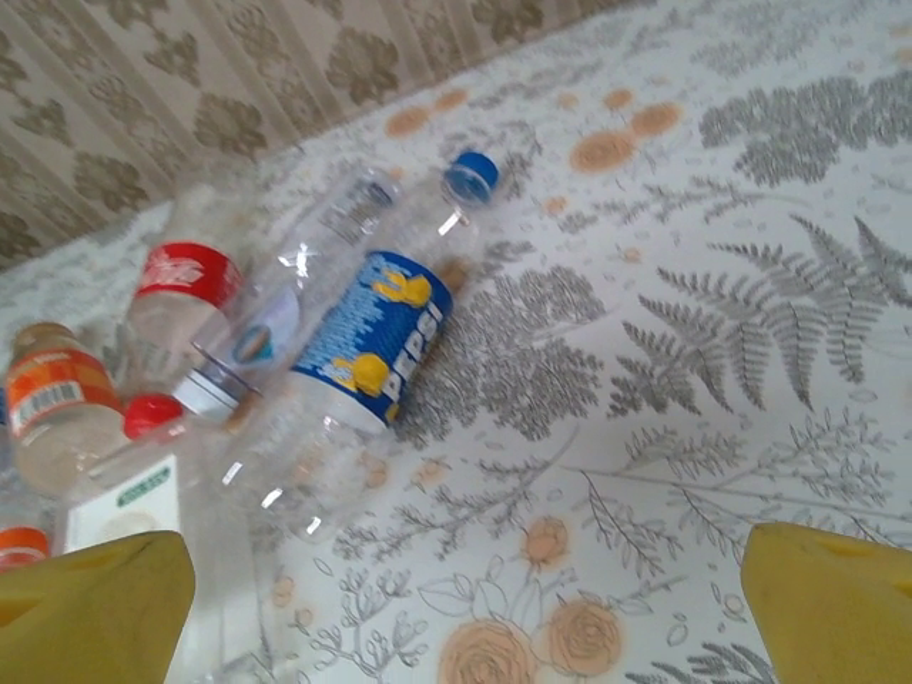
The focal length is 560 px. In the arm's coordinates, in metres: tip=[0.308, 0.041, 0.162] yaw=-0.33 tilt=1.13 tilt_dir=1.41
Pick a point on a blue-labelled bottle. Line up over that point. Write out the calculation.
Blue-labelled bottle: at (372, 334)
Spot straight below the gripper: (604, 666)
Error right in the image ≈ -0.077 m
Error up in the image ≈ 0.134 m
Image right, in the arm's axes = (cos(yaw), sin(yaw)) = (cos(-0.33), sin(-0.33)) = (0.946, -0.324)
Image up, in the arm's axes = (-sin(yaw), cos(yaw)) = (0.324, 0.946)
Move = error right * image right + error up * image up = -0.077 * (0.946, -0.324) + 0.134 * (0.324, 0.946) = (-0.029, 0.152) m
New position = tip + move = (0.308, 0.041) + (-0.029, 0.152) = (0.279, 0.193) m
Length of the move = sqrt((-0.029)^2 + 0.152^2) = 0.155 m
Lined up already (within 0.02 m)? 0.155 >= 0.02, so no
